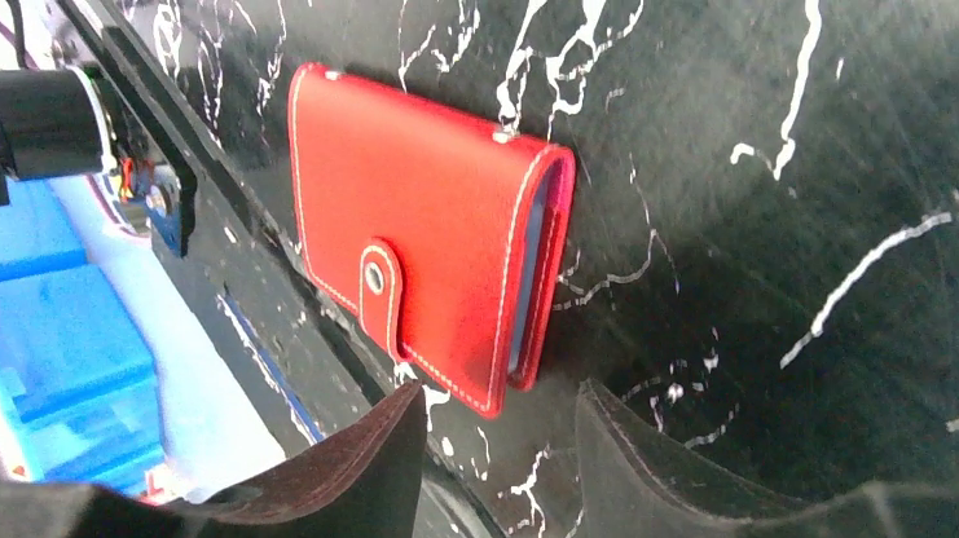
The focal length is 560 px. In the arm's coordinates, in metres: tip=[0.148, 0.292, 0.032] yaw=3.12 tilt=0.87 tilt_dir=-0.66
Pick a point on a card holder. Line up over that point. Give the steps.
Card holder: at (431, 193)
Going straight down, the gripper lands at: (537, 368)
Error right in the image ≈ -0.028 m
Error up in the image ≈ 0.047 m
Image right, in the arm's axes = (cos(yaw), sin(yaw)) = (cos(3.12), sin(3.12)) = (-1.000, 0.022)
Image up, in the arm's axes = (-sin(yaw), cos(yaw)) = (-0.022, -1.000)
Move = error right × image right + error up × image up = -0.028 × (-1.000, 0.022) + 0.047 × (-0.022, -1.000) = (0.027, -0.048) m
Goal = tip + move = (0.148, 0.292) + (0.027, -0.048) = (0.175, 0.244) m
Length of the move = √(0.027² + (-0.048)²) = 0.055 m
Lined up already (within 0.02 m)? 0.055 ≥ 0.02, so no
